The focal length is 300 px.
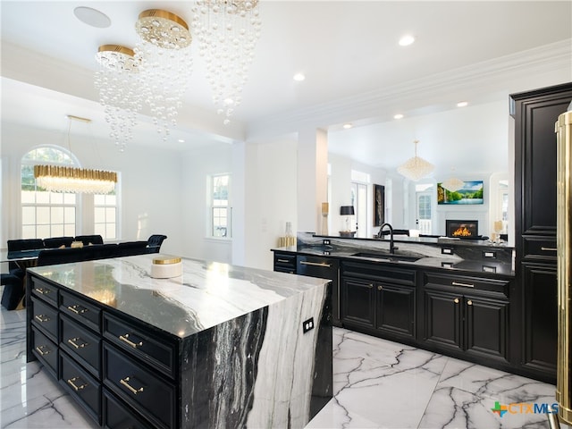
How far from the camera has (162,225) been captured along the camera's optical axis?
297 inches

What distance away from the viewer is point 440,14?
7.63ft

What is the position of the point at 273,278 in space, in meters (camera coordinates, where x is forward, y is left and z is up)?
(2.21, 0.09, -0.47)

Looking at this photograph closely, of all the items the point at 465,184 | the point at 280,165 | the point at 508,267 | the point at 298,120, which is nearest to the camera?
the point at 508,267

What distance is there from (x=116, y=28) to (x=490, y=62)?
11.6 feet

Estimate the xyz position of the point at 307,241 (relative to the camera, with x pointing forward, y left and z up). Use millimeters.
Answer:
(4387, -309, -401)

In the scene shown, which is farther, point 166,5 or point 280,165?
point 280,165

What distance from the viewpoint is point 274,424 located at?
5.41ft

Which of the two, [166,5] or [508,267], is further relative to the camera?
[508,267]

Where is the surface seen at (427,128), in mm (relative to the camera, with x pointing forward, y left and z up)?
(5461, -2592, 1578)

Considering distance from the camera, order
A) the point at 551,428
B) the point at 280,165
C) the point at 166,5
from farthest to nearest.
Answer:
1. the point at 280,165
2. the point at 166,5
3. the point at 551,428

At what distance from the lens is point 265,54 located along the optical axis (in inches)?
114

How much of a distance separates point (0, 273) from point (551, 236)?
757 cm

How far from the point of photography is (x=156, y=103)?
13.1 ft

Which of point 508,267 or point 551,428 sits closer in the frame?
point 551,428

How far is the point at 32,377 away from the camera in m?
2.43

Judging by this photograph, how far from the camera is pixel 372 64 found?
3.10 metres

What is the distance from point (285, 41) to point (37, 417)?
3.40 metres

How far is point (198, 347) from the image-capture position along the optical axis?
1.28 metres

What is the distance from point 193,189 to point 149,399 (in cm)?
672

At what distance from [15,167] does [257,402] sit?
6285 millimetres

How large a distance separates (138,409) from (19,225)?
570 cm

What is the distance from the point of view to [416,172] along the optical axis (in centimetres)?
666
